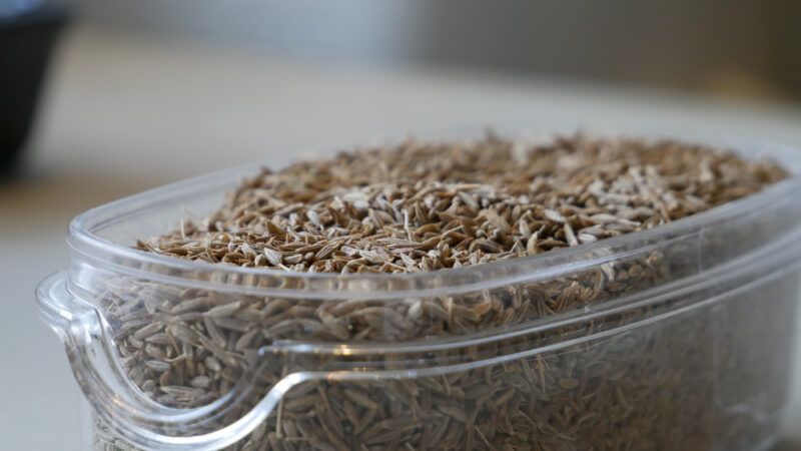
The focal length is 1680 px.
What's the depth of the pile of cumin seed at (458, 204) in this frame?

Approx. 266 mm

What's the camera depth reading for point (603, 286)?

Approx. 246 mm

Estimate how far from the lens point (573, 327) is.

Approx. 242 mm

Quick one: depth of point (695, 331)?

Approx. 263 mm

